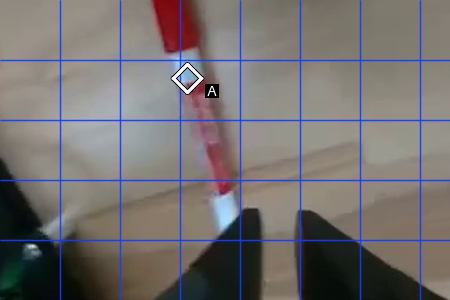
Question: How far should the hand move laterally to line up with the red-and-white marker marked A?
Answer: left: 0.032 m

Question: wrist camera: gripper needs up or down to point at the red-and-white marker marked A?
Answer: up

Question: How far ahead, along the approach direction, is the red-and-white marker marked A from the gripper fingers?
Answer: 0.073 m

